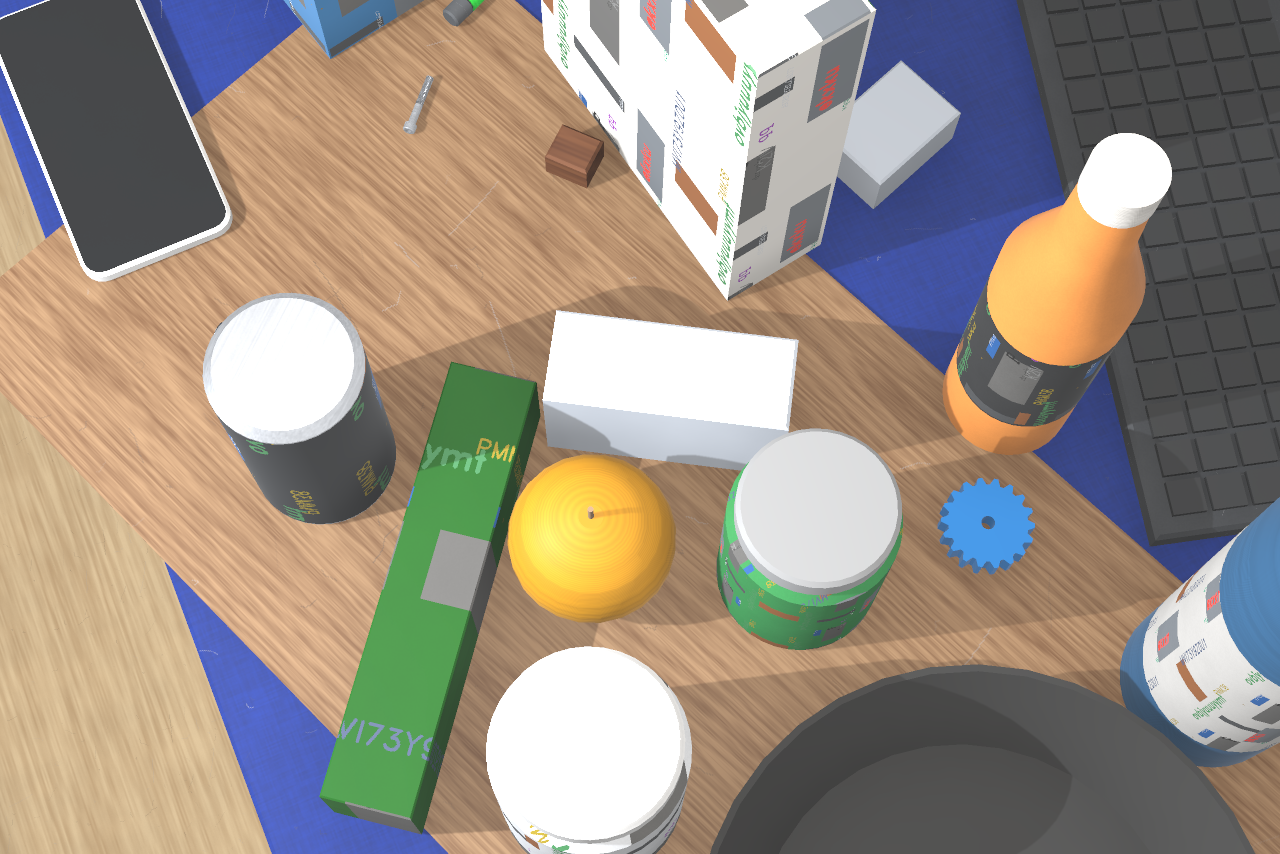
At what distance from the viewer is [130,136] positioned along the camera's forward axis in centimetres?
92.7

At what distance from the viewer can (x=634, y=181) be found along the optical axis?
931 millimetres

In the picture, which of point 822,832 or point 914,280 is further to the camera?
point 914,280

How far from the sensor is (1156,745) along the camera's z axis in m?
0.799

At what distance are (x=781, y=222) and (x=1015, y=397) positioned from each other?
0.438 ft

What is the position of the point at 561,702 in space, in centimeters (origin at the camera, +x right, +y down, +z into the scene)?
(-3.0, 10.6, 72.5)

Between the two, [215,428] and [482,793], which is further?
[215,428]

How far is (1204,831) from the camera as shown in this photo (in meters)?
0.797

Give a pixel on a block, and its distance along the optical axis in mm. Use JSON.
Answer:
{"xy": [666, 390], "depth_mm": 825}

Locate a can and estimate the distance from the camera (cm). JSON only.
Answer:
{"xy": [301, 406], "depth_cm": 76.0}

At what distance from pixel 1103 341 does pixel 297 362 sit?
1.066ft

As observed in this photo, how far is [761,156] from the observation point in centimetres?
77.8

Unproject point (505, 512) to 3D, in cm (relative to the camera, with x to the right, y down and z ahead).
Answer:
(-6.0, 3.8, 84.6)

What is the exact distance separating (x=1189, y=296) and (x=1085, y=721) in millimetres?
218

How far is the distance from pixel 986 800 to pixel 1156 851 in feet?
0.247

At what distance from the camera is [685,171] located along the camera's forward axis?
33.66 inches

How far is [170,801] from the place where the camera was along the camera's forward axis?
165.1 centimetres

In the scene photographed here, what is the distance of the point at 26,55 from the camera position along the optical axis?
94.1 cm

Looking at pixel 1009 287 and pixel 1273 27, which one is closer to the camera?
pixel 1009 287
